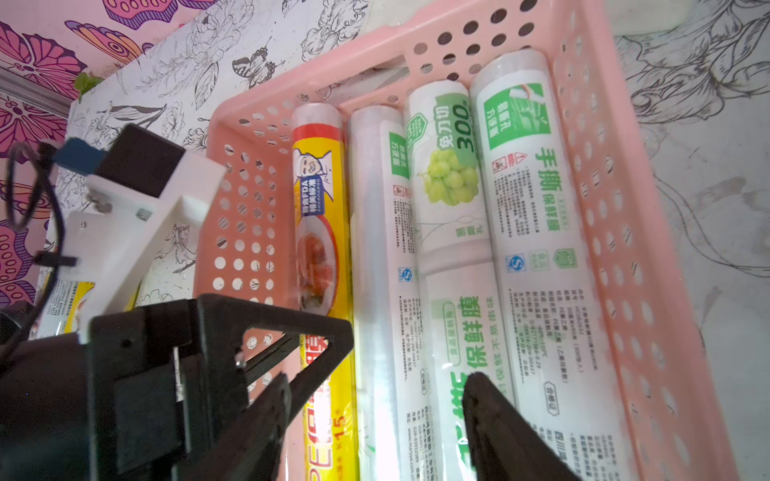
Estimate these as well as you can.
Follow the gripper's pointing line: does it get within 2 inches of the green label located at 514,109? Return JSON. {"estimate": false}
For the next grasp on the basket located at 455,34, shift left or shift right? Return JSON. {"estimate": "right"}
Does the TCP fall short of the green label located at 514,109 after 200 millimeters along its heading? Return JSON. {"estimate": false}
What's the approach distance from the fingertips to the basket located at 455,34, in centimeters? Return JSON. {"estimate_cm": 13.0}
